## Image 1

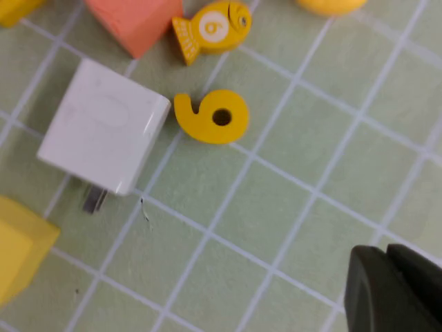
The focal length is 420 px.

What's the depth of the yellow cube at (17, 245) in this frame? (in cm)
19.1

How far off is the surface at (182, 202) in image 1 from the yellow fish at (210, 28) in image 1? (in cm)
9.2

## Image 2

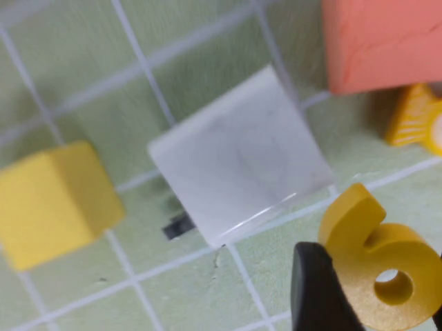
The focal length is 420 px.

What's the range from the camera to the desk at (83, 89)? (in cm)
17.4

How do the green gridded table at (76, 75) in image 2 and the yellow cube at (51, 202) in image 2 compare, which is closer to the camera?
yellow cube

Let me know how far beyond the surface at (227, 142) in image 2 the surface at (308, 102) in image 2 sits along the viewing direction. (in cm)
2.2

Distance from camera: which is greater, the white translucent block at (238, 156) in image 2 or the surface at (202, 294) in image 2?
surface at (202, 294) in image 2

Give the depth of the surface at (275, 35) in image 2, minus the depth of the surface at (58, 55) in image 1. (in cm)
-6.9

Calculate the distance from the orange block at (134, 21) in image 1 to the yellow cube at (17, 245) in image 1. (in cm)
11.6

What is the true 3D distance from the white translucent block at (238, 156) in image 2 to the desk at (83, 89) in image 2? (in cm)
7.6

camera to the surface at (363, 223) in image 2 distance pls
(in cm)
11.1

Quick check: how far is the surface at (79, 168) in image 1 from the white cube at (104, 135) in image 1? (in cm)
1.9

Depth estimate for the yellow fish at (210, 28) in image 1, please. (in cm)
21.8

